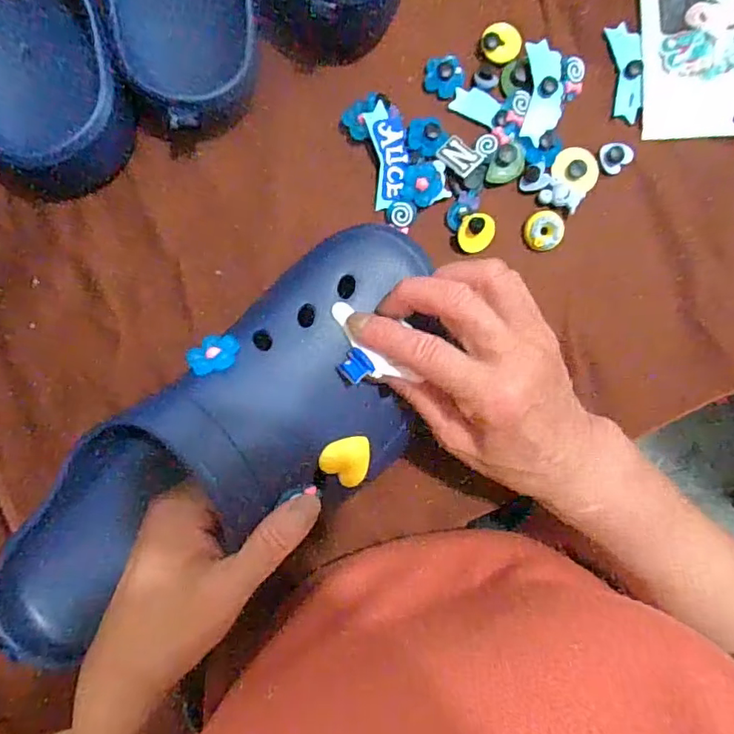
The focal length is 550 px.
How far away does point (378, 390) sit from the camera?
288mm

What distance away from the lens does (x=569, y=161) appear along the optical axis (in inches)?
13.76

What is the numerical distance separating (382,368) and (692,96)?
0.919 ft

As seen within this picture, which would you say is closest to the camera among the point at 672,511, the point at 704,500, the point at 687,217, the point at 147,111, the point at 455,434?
the point at 455,434

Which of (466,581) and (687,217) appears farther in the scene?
(687,217)

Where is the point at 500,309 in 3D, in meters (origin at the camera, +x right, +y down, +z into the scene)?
(0.061, -0.026, 0.252)

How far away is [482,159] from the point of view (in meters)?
0.345

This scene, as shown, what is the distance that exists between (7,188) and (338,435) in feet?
0.836

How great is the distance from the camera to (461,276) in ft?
0.846

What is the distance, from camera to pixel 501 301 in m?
0.252

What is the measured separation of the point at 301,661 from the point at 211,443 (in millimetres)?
110

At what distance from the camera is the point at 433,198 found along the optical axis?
34.3cm

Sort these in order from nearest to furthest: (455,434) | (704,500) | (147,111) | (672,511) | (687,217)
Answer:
(455,434) < (672,511) < (147,111) < (687,217) < (704,500)

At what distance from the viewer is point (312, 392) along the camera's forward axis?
275 mm

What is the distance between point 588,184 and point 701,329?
11.9cm

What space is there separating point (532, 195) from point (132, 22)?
0.257m

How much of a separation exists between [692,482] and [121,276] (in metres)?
1.052

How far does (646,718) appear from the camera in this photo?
0.582ft

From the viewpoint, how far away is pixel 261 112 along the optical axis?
1.118ft

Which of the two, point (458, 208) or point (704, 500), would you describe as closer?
point (458, 208)

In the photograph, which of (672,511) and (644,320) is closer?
(672,511)

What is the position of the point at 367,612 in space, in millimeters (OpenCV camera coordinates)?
(0, 122, 272)

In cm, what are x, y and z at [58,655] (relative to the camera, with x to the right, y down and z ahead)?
(-16.6, 15.6, 29.3)
